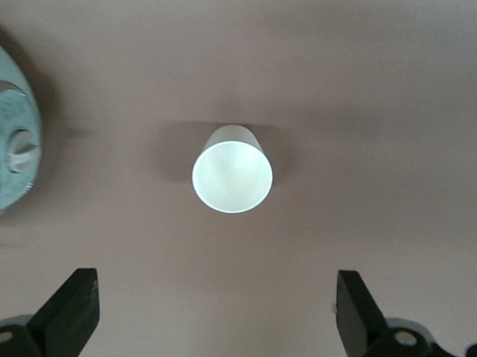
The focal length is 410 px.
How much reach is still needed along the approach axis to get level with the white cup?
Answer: Around 234 millimeters
